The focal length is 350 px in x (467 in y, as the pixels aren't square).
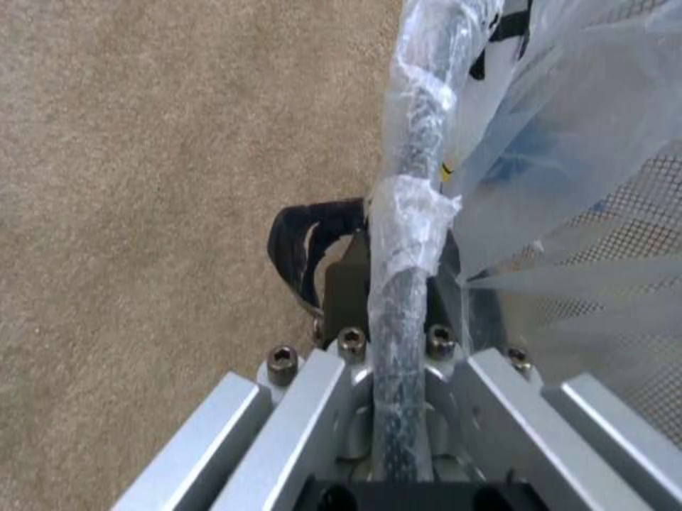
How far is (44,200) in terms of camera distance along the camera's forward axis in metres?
0.31

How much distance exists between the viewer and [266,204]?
357 millimetres

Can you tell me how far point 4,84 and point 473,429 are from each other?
44.9cm

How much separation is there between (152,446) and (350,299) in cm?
26.4

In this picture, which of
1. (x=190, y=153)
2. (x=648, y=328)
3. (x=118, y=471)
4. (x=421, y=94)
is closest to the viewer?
(x=421, y=94)

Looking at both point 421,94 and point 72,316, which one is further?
point 72,316

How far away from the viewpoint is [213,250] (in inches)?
13.16

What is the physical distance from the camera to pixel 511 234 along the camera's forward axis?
0.24 meters

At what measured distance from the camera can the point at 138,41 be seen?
357mm

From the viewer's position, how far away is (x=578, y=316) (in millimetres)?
238

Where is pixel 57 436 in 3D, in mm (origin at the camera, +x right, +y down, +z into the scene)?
(-231, 110, 278)

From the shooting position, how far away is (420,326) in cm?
9.4

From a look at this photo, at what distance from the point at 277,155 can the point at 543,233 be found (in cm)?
25.5

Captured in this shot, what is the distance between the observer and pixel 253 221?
350 millimetres

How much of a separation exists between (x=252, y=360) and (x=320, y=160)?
0.571ft

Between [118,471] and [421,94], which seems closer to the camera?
[421,94]

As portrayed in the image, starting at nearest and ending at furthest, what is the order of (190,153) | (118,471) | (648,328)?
1. (648,328)
2. (118,471)
3. (190,153)

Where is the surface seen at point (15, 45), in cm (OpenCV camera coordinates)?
(-31.5, -15.4, 33.0)

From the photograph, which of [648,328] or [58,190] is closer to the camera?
[648,328]

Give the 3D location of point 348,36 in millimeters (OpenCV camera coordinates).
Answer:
(10, -203, 420)

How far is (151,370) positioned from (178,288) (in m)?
0.06

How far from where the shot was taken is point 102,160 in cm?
32.4

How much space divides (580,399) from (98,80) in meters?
0.42
